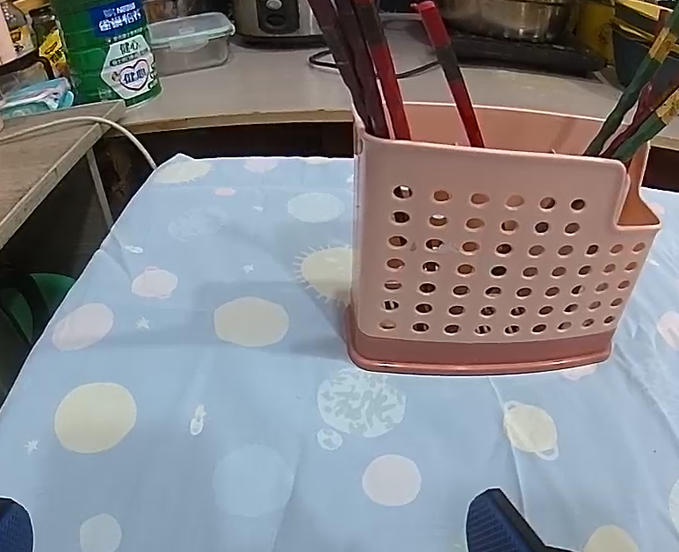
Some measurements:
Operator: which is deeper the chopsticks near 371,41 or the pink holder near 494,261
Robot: The pink holder.
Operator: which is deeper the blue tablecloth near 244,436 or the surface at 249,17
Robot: The surface at 249,17.
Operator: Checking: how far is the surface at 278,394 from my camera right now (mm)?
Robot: ~306 mm.
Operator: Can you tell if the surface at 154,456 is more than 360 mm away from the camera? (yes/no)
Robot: No.
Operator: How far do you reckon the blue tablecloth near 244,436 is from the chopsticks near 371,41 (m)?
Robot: ~0.208 m.
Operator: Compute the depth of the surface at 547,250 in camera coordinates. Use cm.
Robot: ~27.7 cm.
